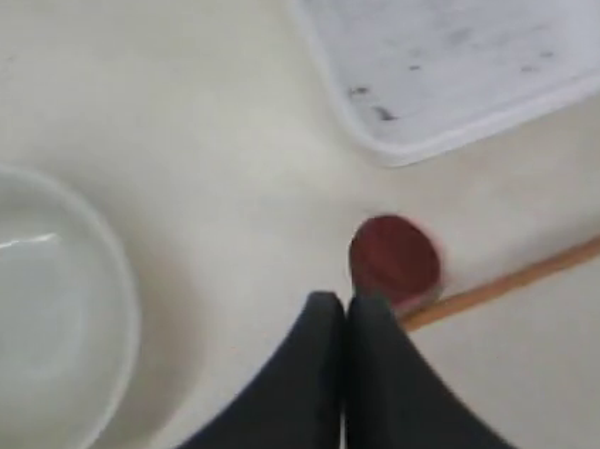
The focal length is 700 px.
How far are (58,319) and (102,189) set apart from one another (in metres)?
0.060

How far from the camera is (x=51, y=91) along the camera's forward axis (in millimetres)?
333

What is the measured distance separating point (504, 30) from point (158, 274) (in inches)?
7.67

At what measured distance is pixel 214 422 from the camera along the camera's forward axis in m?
0.077

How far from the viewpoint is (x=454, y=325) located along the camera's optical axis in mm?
308

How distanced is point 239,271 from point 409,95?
112 mm

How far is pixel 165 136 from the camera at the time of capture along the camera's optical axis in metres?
0.326

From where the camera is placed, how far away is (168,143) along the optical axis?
1.068 feet

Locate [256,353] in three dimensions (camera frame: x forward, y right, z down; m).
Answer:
(0.314, -0.019, 0.056)

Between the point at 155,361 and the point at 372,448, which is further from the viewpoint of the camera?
the point at 155,361

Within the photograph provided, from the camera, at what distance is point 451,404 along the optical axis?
8.2 centimetres

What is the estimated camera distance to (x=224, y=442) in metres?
0.073

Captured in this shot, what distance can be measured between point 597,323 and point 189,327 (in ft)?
0.584

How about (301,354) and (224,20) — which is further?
(224,20)

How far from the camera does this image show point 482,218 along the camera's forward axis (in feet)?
1.021

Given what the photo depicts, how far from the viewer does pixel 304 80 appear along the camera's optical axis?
324 mm

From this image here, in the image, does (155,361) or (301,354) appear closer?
(301,354)

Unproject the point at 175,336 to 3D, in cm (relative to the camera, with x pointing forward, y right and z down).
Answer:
(31.7, -5.5, 4.9)

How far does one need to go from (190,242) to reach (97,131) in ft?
0.228

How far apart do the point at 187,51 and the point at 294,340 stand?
10.11 inches

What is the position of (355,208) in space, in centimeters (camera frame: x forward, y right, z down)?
(31.6, 2.5, -0.7)
